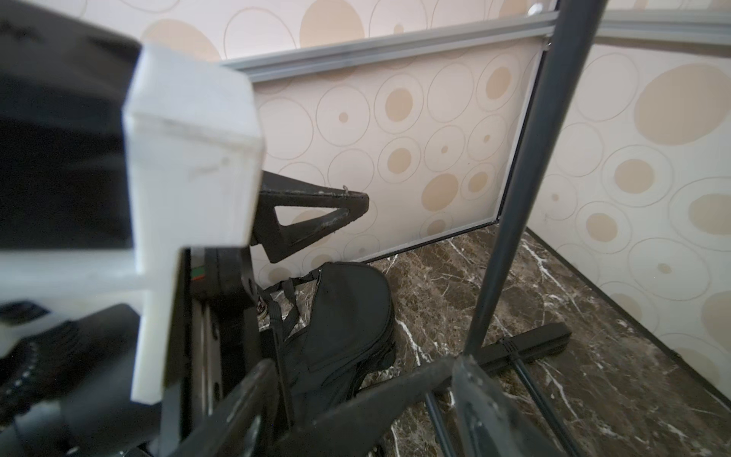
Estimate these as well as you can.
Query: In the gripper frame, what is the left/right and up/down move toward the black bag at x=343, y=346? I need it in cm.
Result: 4.0 cm left and 30.0 cm down
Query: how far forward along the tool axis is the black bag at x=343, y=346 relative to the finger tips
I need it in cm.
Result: 26.1 cm
